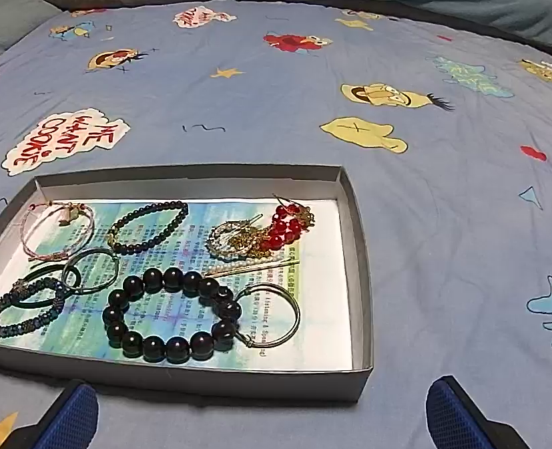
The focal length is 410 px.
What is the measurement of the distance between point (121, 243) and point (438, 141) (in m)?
0.364

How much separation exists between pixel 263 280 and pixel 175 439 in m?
0.128

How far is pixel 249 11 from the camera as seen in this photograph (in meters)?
0.951

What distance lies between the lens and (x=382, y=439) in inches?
7.60

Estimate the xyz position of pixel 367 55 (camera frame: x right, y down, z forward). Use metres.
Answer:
(0.168, -0.312, 0.699)

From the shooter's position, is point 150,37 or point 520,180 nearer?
point 520,180

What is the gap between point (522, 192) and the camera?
0.381 metres

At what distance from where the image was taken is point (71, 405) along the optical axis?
8.6 cm

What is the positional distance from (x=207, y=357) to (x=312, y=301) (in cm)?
8.0

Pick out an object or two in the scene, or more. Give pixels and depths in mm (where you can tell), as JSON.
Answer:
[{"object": "large black bead bracelet", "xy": [170, 315]}, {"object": "dark small-bead bracelet", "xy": [148, 228]}, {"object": "pink cord bracelet", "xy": [57, 231]}, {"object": "thin metal hoop", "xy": [271, 316]}, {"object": "cartoon-print bedspread", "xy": [464, 208], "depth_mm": 354}, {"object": "pale stick", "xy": [257, 268], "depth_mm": 295}]

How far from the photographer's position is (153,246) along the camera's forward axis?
1.034ft

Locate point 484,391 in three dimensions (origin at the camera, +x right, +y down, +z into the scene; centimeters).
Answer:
(13.0, 9.9, 21.5)

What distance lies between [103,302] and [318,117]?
33.2cm

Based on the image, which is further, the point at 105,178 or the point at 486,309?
the point at 105,178

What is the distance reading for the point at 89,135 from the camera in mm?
461

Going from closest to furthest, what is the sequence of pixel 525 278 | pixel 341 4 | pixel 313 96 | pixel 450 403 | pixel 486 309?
pixel 450 403
pixel 486 309
pixel 525 278
pixel 313 96
pixel 341 4

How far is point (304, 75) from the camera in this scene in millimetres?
601

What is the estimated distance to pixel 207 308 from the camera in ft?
0.880
